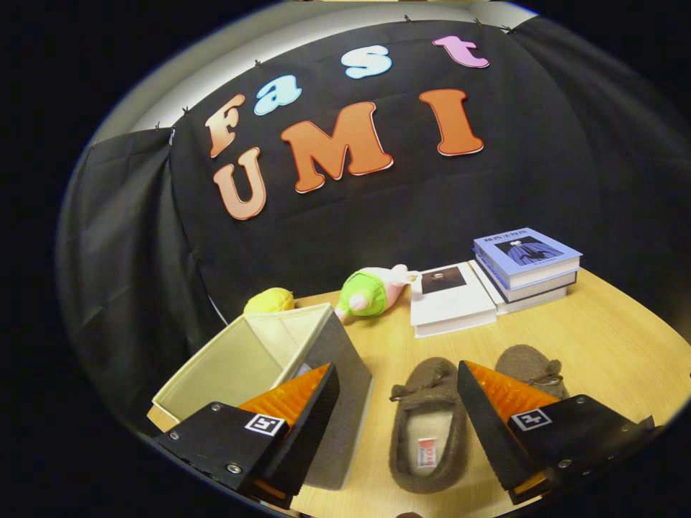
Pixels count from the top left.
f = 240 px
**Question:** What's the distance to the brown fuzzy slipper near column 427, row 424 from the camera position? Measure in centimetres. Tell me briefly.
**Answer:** 19.9 cm.

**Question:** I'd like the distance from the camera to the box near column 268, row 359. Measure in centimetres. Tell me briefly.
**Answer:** Estimated at 39.0 cm.

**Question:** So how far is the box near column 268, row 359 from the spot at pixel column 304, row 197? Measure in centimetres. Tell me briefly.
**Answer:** Just about 62.6 cm.

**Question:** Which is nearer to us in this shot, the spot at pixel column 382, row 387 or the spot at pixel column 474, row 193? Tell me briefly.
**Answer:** The spot at pixel column 382, row 387, it seems.

